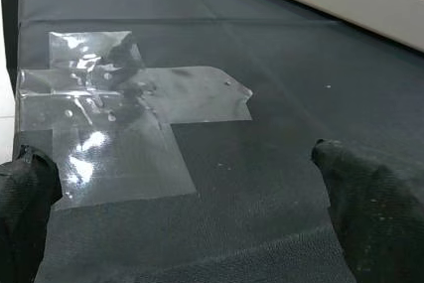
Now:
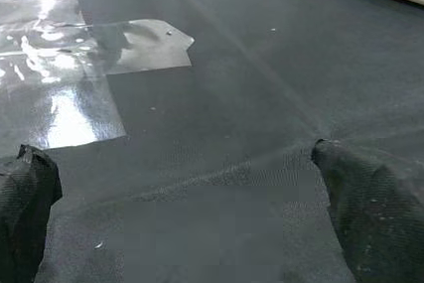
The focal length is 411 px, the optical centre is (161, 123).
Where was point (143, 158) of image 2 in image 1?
[215, 218]
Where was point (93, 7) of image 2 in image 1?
[152, 49]
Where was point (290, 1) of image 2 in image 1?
[341, 58]
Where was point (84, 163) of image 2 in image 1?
[158, 219]
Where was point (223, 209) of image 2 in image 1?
[299, 280]
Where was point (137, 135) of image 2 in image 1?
[207, 192]
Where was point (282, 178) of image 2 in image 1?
hidden
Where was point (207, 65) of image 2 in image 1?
[267, 121]
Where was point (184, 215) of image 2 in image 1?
out of view
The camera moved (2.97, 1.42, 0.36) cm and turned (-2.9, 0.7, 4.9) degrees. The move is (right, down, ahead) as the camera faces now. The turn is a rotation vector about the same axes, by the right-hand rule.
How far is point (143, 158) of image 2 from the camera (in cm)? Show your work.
In image 1: (215, 218)
Lens distortion: small
Without the rotation = (215, 218) rotated by (2.9, -0.7, -4.9) degrees = (216, 192)
Parallax in x = 216 - 143 = 73 px
Pixels from centre = 216 - 161 = 55 px
Depth = (focal length * move right - pixels from centre * move ahead) / parallax = (411 * 2.97 - 55 * 0.36) / 73 = (1220.67 - 19.8) / 73 = 1200.87 / 73 = 16.5 cm
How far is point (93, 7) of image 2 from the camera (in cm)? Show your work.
In image 1: (152, 49)
Lens distortion: small
Without the rotation = (152, 49) rotated by (2.9, -0.7, -4.9) degrees = (140, 29)
Parallax in x = 140 - 93 = 47 px
Pixels from centre = 140 - 161 = -21 px
Depth = (focal length * move right - pixels from centre * move ahead) / parallax = (411 * 2.97 - (-21) * 0.36) / 47 = (1220.67 - (-7.56)) / 47 = 1228.23 / 47 = 26.1 cm
